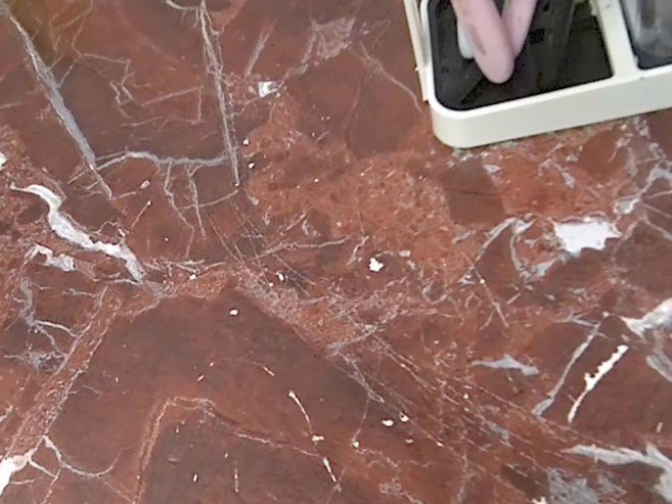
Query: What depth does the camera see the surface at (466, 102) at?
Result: Around 12.3 in.
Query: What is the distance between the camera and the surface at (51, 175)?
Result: Around 15.2 in.
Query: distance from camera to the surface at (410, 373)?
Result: Around 10.7 in.
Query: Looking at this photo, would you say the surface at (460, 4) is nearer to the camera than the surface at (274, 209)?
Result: Yep.
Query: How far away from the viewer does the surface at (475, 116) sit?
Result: Around 11.9 in.
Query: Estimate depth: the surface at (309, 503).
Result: Around 10.1 in.
